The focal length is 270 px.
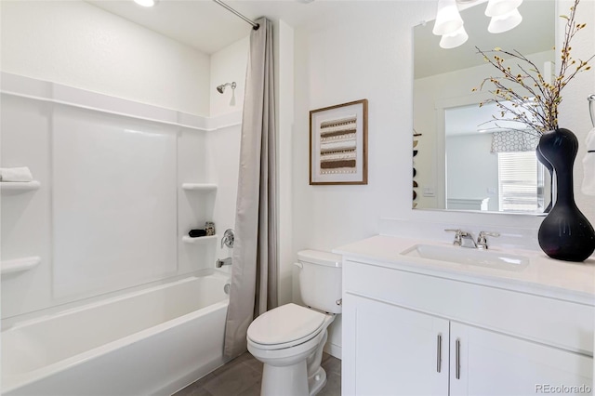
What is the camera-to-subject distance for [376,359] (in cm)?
120

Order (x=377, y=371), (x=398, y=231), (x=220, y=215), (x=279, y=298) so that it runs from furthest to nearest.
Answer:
(x=220, y=215), (x=279, y=298), (x=398, y=231), (x=377, y=371)

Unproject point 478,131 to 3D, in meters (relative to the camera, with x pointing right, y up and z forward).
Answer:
(0.96, 0.35, 1.42)

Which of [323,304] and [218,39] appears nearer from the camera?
[323,304]

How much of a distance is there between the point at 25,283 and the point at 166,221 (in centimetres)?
90

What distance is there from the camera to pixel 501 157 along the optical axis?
4.47 feet

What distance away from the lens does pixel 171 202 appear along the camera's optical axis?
228 cm

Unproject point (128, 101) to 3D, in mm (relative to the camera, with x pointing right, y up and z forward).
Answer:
(-1270, 724, 2006)

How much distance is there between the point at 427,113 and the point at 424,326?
1160 millimetres

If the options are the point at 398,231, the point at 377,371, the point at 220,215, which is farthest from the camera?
the point at 220,215

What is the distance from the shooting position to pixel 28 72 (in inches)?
64.0

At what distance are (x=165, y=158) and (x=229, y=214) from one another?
0.71 meters

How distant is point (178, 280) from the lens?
2309 millimetres

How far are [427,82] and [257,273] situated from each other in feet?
5.58

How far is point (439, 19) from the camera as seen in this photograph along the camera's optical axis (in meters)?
1.34

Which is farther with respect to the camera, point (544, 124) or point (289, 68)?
point (289, 68)

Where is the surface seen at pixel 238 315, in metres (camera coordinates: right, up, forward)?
(-0.41, -0.82, 1.85)

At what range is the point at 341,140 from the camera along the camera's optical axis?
1895 mm

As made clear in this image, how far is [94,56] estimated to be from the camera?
1.89 metres

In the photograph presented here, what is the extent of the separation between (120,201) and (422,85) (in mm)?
2211

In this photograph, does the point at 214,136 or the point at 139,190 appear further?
the point at 214,136

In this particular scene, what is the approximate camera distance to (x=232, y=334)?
5.96ft

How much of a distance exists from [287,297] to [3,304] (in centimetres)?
171
